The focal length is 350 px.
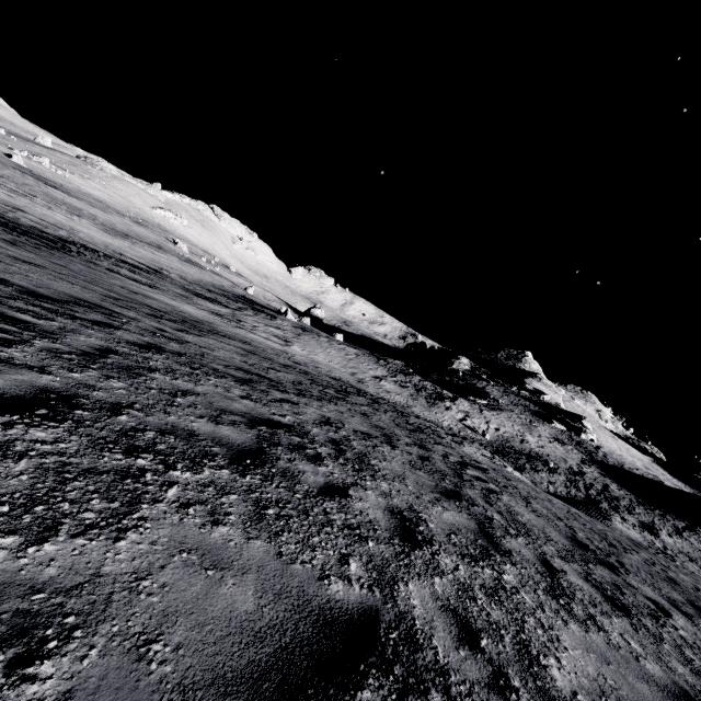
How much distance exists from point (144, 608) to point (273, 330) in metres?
26.1

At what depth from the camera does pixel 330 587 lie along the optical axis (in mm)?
2566

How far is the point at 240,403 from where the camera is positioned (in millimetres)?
6207

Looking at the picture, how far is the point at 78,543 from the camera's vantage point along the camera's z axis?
191 centimetres

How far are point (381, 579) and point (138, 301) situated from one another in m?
12.6

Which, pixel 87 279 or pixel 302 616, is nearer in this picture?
pixel 302 616

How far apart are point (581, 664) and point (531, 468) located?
908 inches

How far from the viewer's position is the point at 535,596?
168 inches

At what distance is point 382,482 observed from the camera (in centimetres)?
580

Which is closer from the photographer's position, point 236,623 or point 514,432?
point 236,623

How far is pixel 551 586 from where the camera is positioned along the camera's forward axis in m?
4.91

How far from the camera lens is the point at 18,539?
1.77m

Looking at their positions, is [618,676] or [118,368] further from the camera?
[118,368]

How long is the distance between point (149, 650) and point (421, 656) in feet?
5.66

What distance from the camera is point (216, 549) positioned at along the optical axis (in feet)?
7.82

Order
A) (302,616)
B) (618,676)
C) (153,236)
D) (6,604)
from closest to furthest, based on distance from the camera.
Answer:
(6,604) < (302,616) < (618,676) < (153,236)

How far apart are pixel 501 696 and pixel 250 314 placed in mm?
29365

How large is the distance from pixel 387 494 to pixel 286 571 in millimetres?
3053

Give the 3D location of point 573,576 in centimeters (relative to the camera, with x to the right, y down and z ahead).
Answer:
(374, 379, 588)

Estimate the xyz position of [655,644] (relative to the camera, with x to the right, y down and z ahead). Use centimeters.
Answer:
(408, 393, 469)

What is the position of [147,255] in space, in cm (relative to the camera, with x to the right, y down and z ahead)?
(-1940, -905, 3347)

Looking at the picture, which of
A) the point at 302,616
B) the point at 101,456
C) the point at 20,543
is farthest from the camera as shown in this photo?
the point at 101,456

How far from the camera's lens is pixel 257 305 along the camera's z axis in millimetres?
41062
